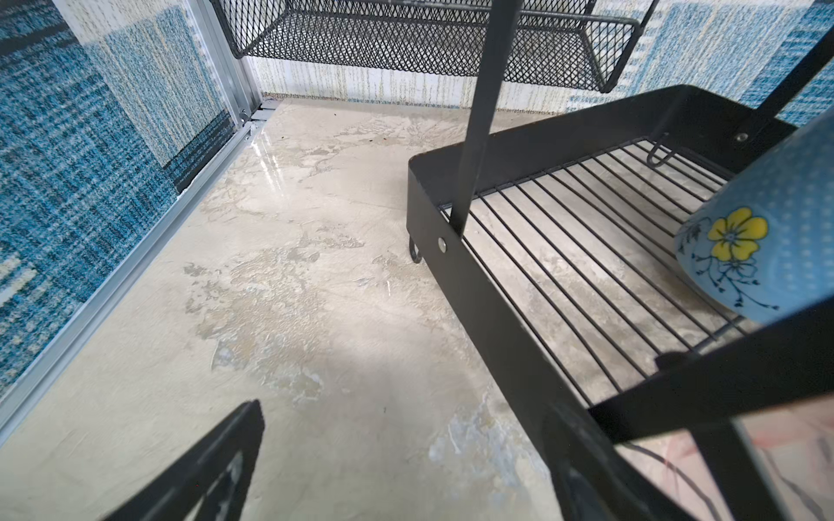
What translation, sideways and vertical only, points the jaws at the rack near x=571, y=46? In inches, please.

Right 6.2 inches / up 5.0 inches.

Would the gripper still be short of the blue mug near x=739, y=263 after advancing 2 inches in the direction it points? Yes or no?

Yes.

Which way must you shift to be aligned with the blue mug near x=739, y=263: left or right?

Right.

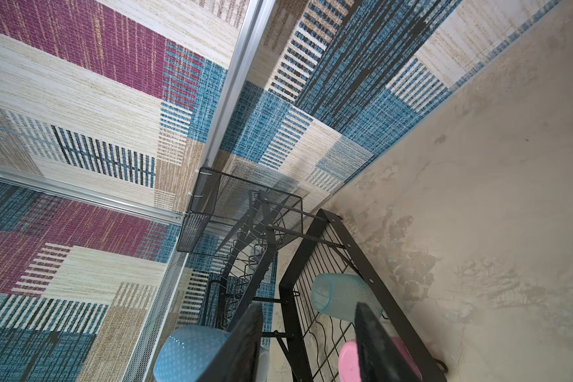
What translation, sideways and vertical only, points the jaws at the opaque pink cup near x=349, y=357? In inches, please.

Right 2.2 inches / down 9.4 inches.

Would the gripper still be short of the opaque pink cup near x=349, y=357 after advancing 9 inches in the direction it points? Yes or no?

No.

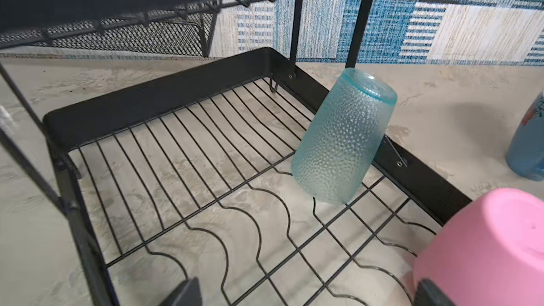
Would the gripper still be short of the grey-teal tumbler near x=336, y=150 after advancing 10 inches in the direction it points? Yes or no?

No.

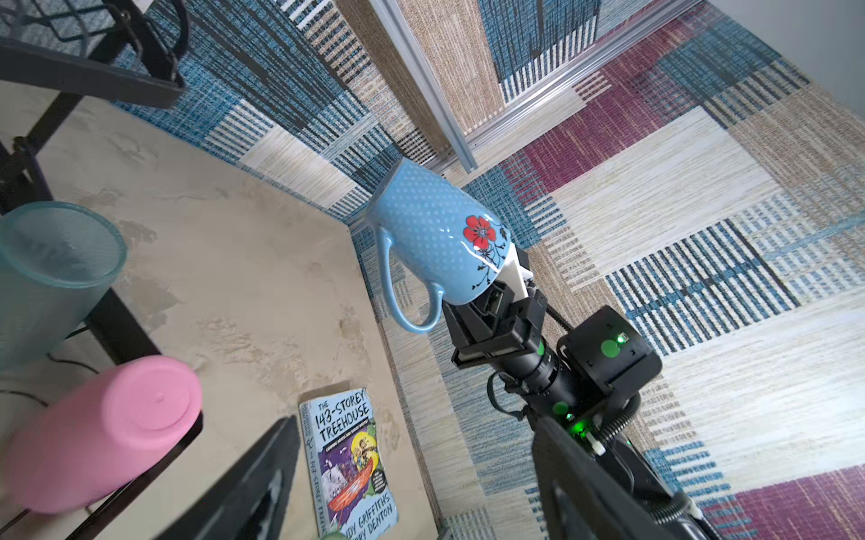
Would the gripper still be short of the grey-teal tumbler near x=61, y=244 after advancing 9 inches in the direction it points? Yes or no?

No.

